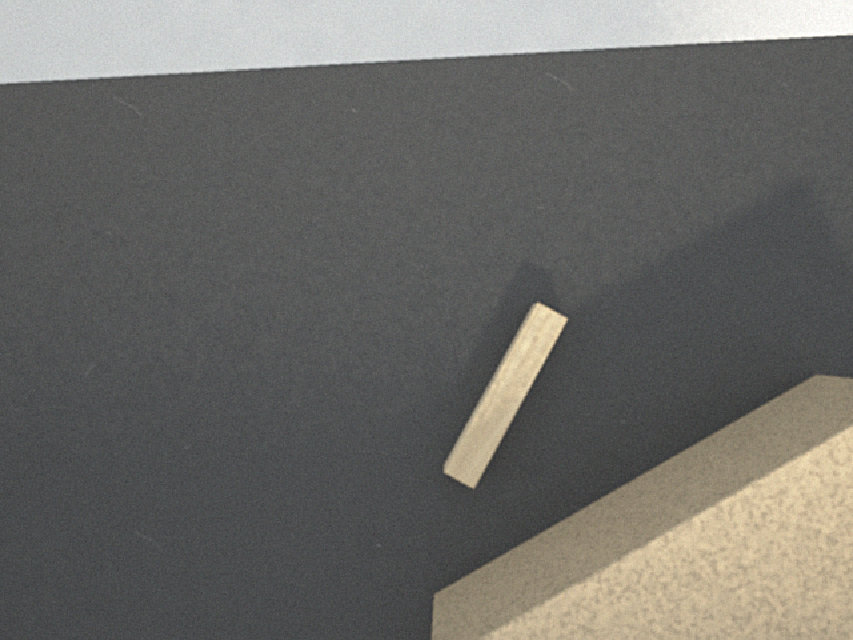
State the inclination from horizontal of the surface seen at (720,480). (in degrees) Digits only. 90
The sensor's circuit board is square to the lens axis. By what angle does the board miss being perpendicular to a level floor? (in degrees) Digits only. 88
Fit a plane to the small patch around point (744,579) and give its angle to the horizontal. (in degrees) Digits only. 0
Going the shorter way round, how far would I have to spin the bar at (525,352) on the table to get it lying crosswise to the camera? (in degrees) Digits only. 61
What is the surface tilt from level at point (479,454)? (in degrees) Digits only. 0
